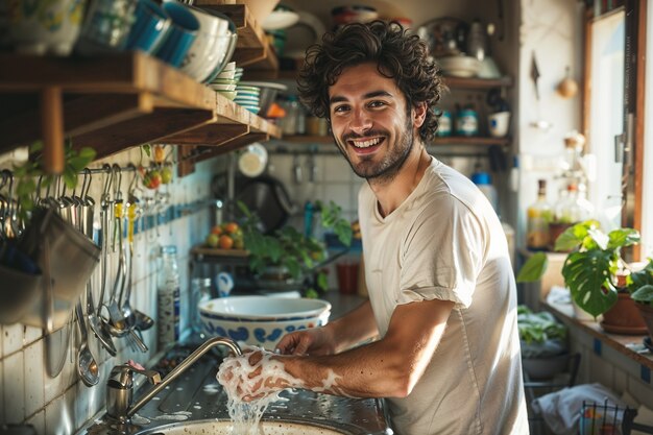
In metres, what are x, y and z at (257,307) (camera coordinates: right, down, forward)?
(-0.23, 0.29, 2.51)

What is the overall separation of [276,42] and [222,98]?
92.7 inches

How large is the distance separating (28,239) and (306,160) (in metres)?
3.07

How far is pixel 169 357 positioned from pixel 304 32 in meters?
2.26

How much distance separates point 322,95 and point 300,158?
2018mm

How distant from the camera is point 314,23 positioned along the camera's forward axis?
3.94 metres

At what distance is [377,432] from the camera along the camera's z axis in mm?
1660

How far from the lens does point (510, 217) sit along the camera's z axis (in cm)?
391

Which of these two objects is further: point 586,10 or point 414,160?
point 586,10

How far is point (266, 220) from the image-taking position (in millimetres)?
3984

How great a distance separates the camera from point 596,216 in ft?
11.6

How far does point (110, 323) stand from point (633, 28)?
2.19 m

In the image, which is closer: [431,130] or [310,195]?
[431,130]

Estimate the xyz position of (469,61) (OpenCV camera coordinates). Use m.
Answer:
(0.71, -0.77, 3.77)

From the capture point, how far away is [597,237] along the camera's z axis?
255 cm

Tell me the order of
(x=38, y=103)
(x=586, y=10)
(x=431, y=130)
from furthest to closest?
(x=586, y=10), (x=431, y=130), (x=38, y=103)

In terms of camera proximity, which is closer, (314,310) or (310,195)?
(314,310)

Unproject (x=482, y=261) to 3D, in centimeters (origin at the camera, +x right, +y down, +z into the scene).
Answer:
(35, 10, 169)

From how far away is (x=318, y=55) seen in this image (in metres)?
2.03

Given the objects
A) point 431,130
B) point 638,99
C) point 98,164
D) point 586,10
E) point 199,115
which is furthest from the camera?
point 586,10

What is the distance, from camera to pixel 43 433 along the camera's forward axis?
1.50 meters

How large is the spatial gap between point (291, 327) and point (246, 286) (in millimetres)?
1201

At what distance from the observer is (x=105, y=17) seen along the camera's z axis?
3.01ft
